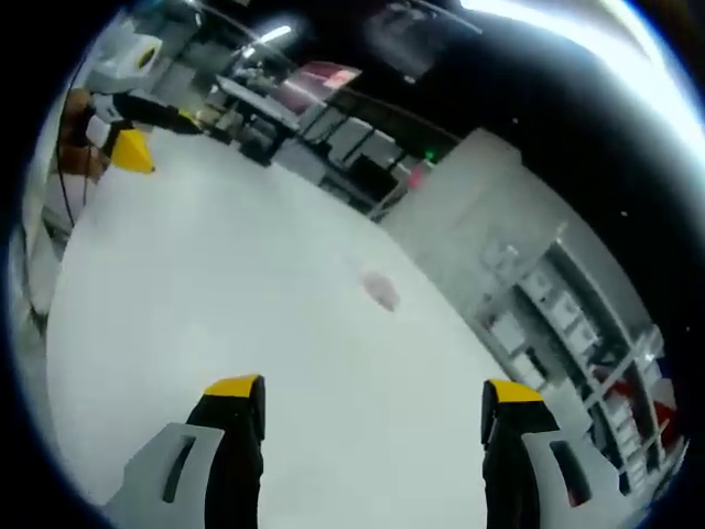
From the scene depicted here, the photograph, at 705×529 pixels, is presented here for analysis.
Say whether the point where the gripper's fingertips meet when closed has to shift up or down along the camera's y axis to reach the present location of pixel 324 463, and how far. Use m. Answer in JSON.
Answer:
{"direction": "down", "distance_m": 0.074}

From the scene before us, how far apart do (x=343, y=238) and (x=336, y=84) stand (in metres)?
0.460

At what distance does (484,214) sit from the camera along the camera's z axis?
2669 millimetres

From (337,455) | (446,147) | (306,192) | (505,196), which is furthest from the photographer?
(446,147)

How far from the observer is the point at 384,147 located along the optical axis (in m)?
3.599

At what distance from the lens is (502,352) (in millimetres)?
2088

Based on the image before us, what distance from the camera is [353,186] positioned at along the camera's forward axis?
8.130 feet

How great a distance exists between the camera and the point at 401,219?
9.827 feet

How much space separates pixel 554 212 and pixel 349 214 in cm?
287.2

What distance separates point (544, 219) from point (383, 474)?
10.565ft

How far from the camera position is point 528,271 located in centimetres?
187.2

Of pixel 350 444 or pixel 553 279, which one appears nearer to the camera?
pixel 350 444

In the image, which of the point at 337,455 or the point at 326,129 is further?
the point at 326,129

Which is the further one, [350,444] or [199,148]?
[199,148]

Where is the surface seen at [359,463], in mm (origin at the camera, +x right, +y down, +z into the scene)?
(-6, 146, 137)

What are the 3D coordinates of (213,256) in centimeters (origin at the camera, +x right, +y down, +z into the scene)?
(-14.8, -1.8, 18.9)

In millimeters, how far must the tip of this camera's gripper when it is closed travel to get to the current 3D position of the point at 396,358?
196

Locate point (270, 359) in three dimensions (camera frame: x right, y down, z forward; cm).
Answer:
(-7.5, 6.6, 16.3)

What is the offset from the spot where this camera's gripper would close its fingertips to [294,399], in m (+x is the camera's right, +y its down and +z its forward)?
(-0.065, 0.037, 0.023)

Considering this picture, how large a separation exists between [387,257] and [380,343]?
50.9 cm

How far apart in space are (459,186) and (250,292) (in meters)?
3.032

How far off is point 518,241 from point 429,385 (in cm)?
283.3

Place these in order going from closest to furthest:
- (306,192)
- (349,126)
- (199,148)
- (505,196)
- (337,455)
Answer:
(337,455)
(199,148)
(306,192)
(505,196)
(349,126)

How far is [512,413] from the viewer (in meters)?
0.068

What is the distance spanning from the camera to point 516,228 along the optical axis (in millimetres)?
2470

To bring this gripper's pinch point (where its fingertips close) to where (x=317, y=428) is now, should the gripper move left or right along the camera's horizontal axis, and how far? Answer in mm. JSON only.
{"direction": "left", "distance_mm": 48}

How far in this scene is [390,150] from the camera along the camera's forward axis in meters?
3.547
